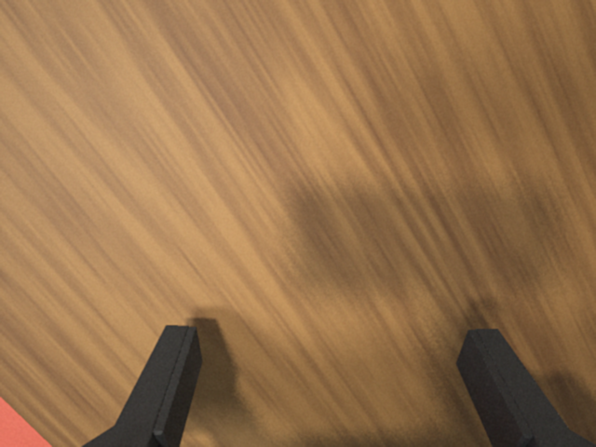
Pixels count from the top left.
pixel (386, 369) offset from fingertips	right by 2 cm, then down by 2 cm, then forward by 1 cm
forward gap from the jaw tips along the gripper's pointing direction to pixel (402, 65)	4 cm
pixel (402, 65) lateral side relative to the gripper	right
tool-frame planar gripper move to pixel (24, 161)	left by 8 cm, then up by 5 cm
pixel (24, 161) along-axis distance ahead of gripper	2 cm
